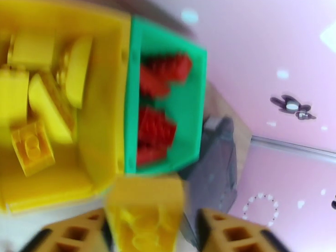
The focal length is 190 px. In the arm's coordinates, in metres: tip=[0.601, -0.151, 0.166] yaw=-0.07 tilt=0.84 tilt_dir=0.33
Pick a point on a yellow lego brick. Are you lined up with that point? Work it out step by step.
Yellow lego brick: at (146, 217)
Spot straight below the gripper: (58, 148)
Error right in the image ≈ -0.016 m, after correcting for the viewing angle (in raw pixels, the point is right of the landing spot)
Error up in the image ≈ 0.013 m, after correcting for the viewing angle (in raw pixels, the point is below the landing spot)
Image right, in the arm's axes = (cos(yaw), sin(yaw)) = (cos(-0.07), sin(-0.07)) = (0.998, -0.070)
Image up, in the arm's axes = (-sin(yaw), cos(yaw)) = (0.070, 0.998)
Move = error right × image right + error up × image up = -0.016 × (0.998, -0.070) + 0.013 × (0.070, 0.998) = (-0.015, 0.014) m
Target = tip + move = (0.601, -0.151) + (-0.015, 0.014) = (0.586, -0.137) m
Length of the move = √((-0.015)² + 0.014²) = 0.021 m
Lined up (within 0.02 m)? 0.021 ≥ 0.02, so no
